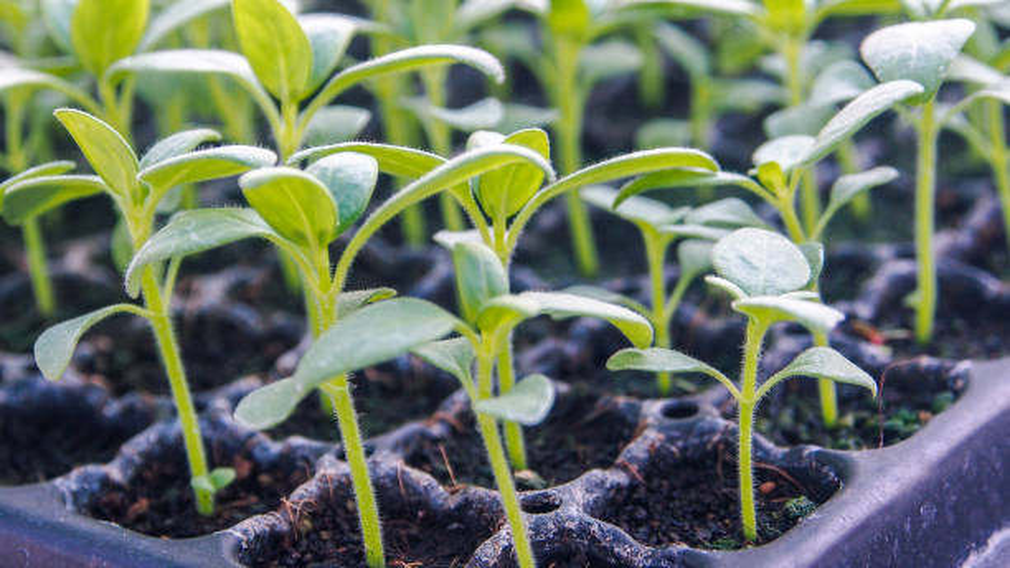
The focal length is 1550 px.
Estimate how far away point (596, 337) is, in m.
0.385
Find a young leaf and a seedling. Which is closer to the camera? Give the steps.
Young leaf: at (349, 354), depth ≈ 24.0 cm
Seedling: at (510, 198), depth ≈ 29.2 cm
Comparison: 24.0 < 29.2
Closer: young leaf
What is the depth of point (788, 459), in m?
0.315
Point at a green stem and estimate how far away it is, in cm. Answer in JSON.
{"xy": [926, 222], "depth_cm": 35.1}
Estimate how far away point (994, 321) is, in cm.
38.5
